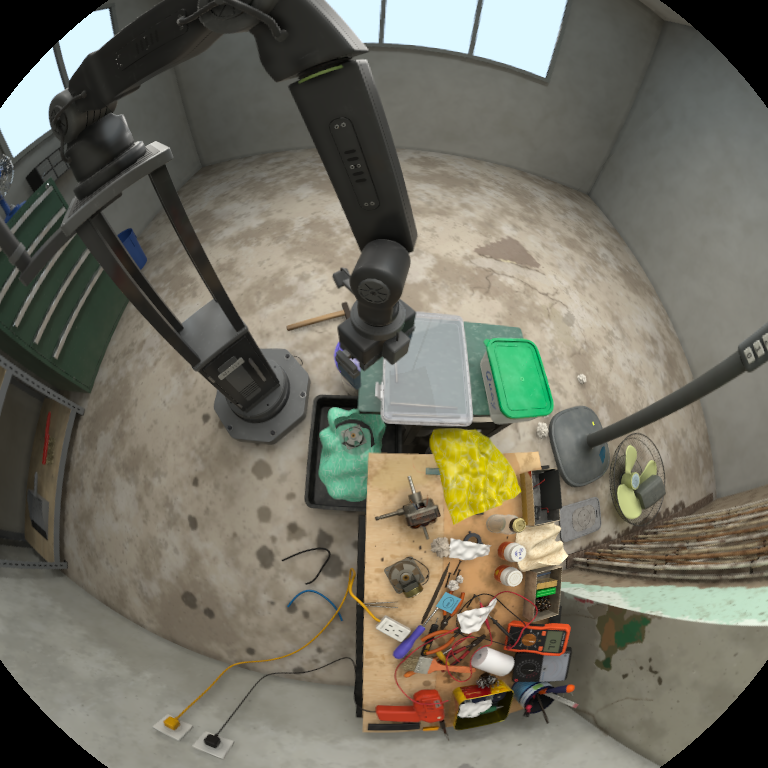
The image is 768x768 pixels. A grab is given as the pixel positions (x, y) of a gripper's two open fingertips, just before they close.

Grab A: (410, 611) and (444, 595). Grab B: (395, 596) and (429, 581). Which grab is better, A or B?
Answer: B

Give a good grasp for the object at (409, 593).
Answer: [[399, 595], [425, 581]]

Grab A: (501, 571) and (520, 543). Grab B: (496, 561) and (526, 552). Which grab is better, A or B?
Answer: B

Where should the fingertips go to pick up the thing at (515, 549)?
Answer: [[506, 564], [515, 539]]

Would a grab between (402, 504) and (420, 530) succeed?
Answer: Yes

